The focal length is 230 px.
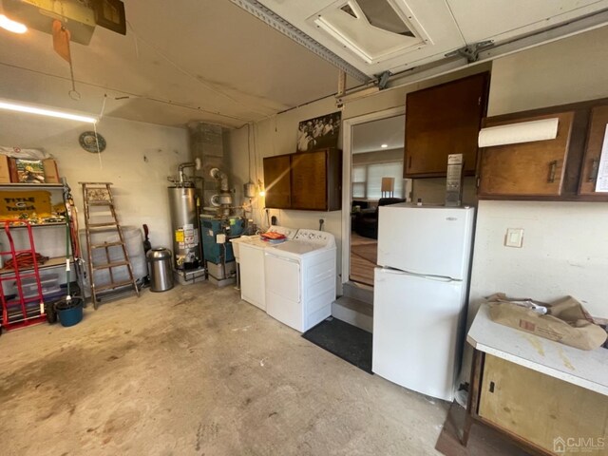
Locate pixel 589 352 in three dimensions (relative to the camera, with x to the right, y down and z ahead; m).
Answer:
(1.42, 0.62, 1.16)

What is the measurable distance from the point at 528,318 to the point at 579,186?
75 centimetres

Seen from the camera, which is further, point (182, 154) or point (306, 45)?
point (182, 154)

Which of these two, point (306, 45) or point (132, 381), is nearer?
point (306, 45)

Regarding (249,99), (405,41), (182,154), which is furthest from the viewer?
(182,154)

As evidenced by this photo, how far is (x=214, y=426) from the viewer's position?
5.38 feet

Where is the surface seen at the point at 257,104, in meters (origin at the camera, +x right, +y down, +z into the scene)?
(-0.65, -1.75, 3.29)

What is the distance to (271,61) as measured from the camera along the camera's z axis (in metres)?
2.22

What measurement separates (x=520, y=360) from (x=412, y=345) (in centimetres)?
78

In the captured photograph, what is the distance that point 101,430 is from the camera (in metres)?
1.61

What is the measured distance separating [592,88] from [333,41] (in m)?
1.45

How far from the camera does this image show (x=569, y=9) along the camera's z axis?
40.7 inches

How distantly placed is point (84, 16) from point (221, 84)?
138cm

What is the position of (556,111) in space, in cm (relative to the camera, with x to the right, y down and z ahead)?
(135, -62, 125)

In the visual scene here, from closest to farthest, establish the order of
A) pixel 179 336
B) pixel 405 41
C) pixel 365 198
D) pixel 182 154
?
pixel 405 41 < pixel 179 336 < pixel 182 154 < pixel 365 198

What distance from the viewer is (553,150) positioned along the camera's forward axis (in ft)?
4.09

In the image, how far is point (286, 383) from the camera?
200cm

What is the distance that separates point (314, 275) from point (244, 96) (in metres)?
2.44

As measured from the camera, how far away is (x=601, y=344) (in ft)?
3.76

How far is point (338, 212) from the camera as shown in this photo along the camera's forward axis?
315 centimetres

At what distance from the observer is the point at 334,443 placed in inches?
59.8

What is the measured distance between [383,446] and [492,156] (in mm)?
1947

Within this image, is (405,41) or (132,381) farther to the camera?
(132,381)
